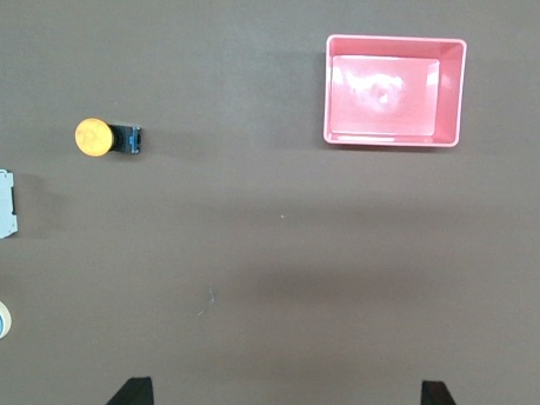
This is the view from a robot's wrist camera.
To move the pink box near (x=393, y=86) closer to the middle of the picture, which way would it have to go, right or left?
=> Left
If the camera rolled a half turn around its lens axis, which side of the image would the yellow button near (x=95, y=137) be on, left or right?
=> Right
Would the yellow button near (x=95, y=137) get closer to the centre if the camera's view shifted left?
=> Yes
